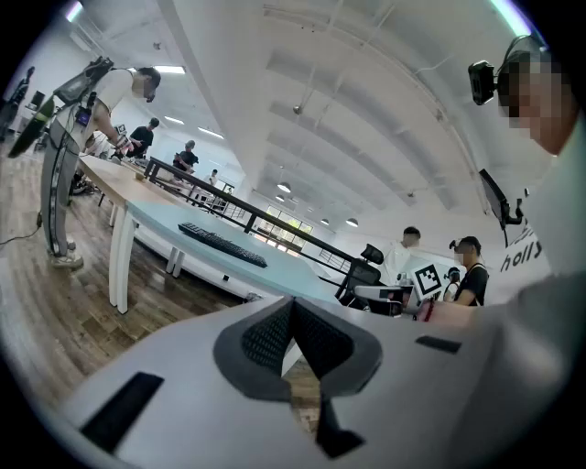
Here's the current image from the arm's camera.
### what depth is the spot at (210, 252) at
Roughly is fine. Use a full sentence.
From the lens, the spot at (210, 252) is about 52 centimeters away.

### depth from camera for the spot at (355, 278)
Roughly is fine. Use a full sentence.
From where the picture was taken, the spot at (355, 278) is about 160 centimeters away.

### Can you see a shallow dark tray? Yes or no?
No.

### Estimate how far from the lens the keyboard is. Roughly is fine. Use a full sentence.
The distance from the camera to the keyboard is 60 centimeters.

